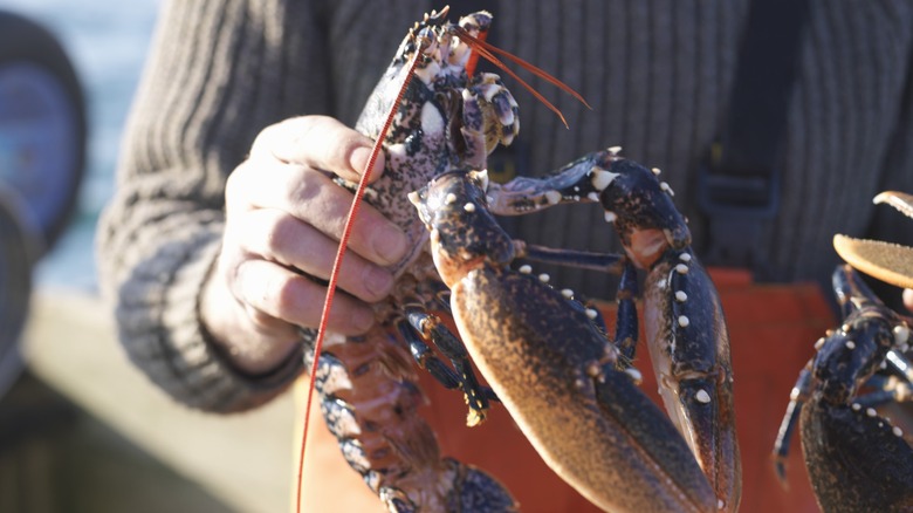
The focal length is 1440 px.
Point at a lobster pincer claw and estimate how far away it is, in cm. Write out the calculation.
Position in the image: (695, 367)
Opposite edges: (667, 252), (728, 510)
Size in pixels = √((728 − 667)² + (510 − 252)²) = 265 px
Actual size ≈ 11.0 cm
Distance from the camera = focal length × actual size ÷ size in pixels = 1440 × 11.0 ÷ 265 = 59.8 cm
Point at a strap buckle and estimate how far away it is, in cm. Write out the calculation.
Position in the image: (738, 216)
Opposite edges: (735, 173), (738, 266)
Size in pixels = √((738 − 735)² + (266 − 173)²) = 93 px
Actual size ≈ 5.6 cm
Distance from the camera = focal length × actual size ÷ size in pixels = 1440 × 5.6 ÷ 93 = 86.7 cm
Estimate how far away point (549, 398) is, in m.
0.544
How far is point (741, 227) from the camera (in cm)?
87.7
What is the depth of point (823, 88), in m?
0.914
